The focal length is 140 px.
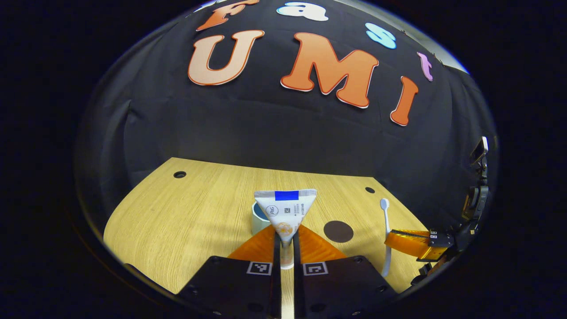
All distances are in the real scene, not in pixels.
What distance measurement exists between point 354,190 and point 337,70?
23.69 inches

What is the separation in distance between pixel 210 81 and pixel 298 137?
45.0 centimetres

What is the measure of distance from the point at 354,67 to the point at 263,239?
2.234 feet

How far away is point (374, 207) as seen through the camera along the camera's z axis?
19.72 inches

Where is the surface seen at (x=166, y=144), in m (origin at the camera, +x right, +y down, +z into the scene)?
(-0.573, -0.105, 0.516)

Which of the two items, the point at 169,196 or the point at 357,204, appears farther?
the point at 357,204

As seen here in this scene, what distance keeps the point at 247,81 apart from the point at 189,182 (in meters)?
0.483

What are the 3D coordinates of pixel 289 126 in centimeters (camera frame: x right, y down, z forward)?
(2.4, -16.1, 54.2)

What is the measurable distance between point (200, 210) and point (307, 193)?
1.234 ft

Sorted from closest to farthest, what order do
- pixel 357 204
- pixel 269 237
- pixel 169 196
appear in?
pixel 269 237 < pixel 169 196 < pixel 357 204

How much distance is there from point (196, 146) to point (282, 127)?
0.398 m

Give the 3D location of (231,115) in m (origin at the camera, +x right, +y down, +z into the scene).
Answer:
(-0.200, -0.211, 0.500)

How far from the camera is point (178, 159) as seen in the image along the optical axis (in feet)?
1.846

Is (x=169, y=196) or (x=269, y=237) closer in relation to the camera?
(x=269, y=237)

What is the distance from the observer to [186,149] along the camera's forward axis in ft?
1.805

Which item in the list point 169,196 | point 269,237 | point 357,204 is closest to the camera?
point 269,237

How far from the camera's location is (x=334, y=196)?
53.4 centimetres

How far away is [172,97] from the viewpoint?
1.385 ft

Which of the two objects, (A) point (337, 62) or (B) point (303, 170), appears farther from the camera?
(B) point (303, 170)

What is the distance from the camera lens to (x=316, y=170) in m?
0.657

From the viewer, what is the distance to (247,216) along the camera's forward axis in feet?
1.233

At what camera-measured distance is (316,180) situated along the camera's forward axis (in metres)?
0.630

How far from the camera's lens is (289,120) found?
1.737 ft
